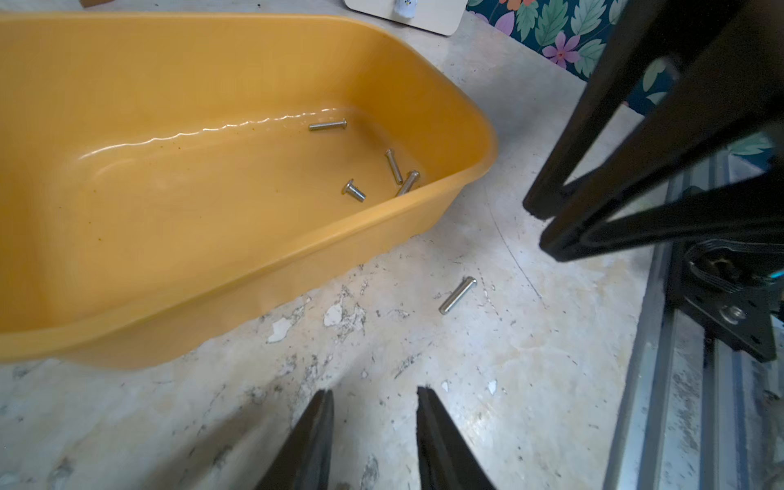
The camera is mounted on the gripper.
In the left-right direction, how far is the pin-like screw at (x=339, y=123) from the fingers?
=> left by 3 centimeters
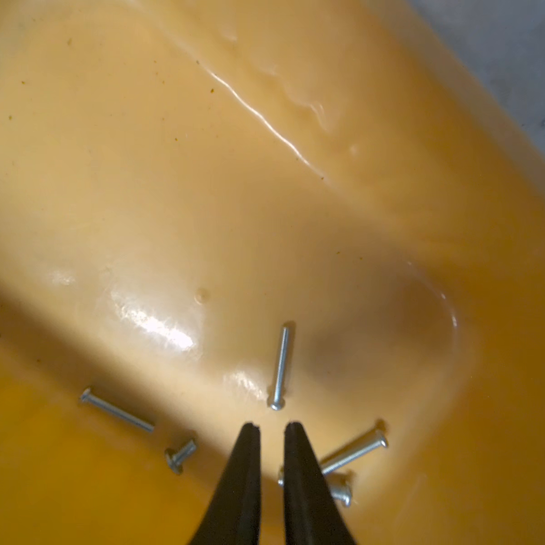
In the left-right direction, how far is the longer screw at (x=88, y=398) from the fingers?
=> left by 7 centimeters
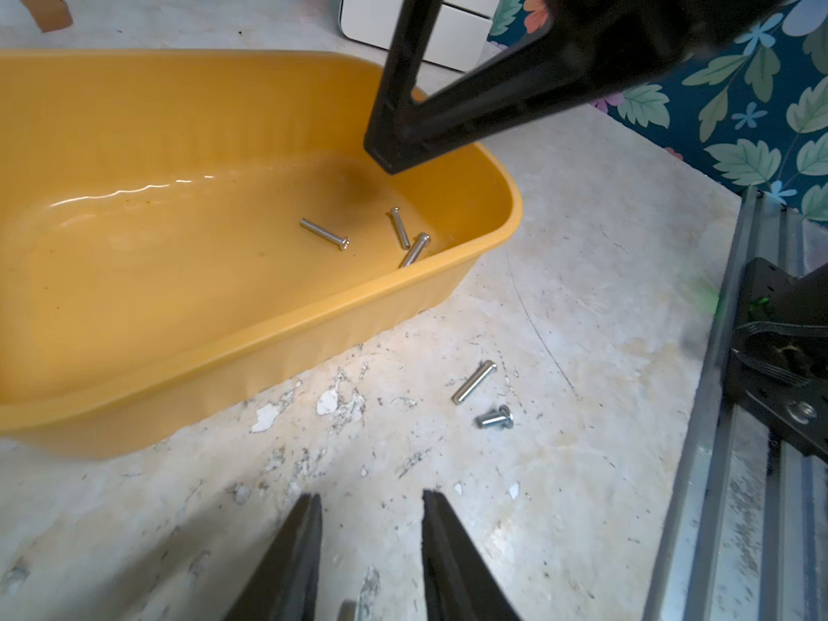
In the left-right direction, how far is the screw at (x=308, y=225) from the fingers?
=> left by 4 centimeters
